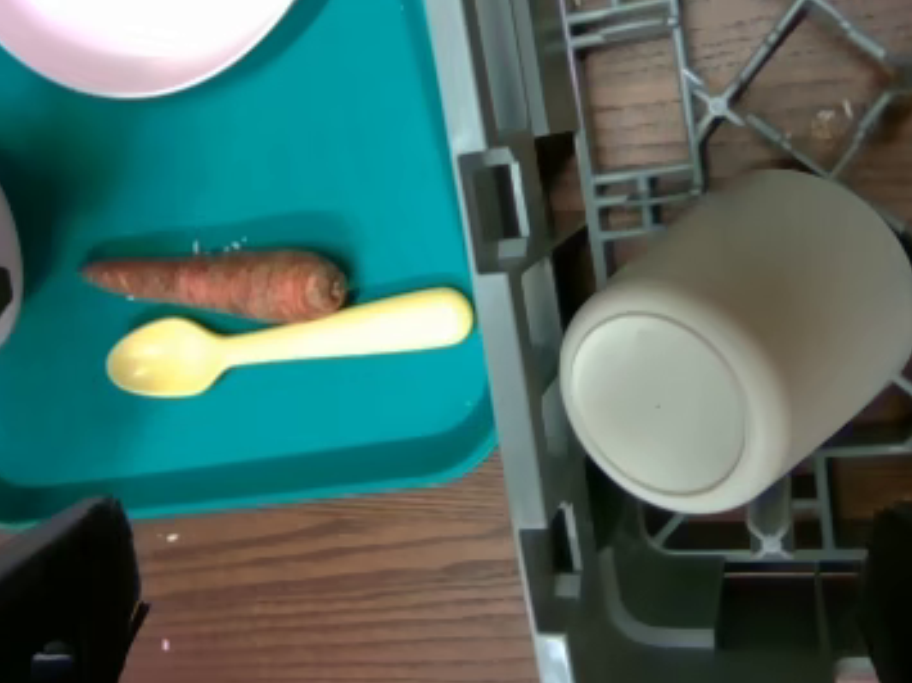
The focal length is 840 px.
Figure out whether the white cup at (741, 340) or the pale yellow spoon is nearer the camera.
white cup
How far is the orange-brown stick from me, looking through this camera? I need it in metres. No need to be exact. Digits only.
0.30
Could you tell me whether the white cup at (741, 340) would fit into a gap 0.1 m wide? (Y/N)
Y
